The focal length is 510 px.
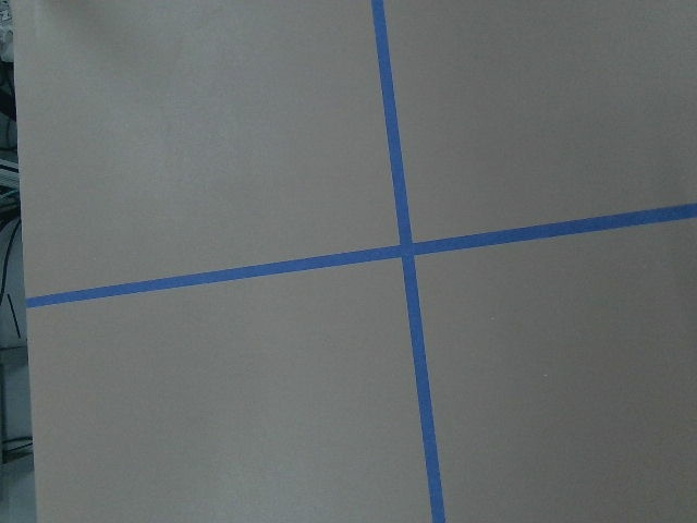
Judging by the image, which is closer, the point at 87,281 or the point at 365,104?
the point at 365,104

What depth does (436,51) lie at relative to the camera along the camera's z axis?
409 millimetres

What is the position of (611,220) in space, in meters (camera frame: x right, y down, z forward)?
(0.190, -0.032, 0.367)

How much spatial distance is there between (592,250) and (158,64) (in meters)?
0.418

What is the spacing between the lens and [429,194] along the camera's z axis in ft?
1.327

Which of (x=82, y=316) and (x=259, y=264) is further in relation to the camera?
(x=82, y=316)

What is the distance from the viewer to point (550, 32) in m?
0.385

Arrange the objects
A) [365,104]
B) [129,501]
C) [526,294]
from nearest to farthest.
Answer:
[526,294]
[365,104]
[129,501]

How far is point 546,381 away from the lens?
373 millimetres

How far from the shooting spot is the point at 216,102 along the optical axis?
1.521 ft

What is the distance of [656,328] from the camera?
0.355 m

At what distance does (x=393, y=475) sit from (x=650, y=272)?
0.800 ft

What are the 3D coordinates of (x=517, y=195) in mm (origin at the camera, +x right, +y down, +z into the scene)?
(128, -52, 386)

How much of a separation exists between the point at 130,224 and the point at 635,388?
1.467ft

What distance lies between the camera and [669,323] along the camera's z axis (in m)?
0.353

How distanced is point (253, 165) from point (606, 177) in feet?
0.935

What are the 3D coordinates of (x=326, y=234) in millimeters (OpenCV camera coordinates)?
(-19, -25, 427)

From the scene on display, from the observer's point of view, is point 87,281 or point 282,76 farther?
point 87,281

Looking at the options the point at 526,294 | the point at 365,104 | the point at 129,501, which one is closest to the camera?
the point at 526,294

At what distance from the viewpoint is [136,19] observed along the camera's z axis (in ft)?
1.620

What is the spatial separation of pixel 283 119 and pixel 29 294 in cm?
31.6

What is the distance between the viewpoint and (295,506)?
1.382 ft

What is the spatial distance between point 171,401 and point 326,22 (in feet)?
1.190
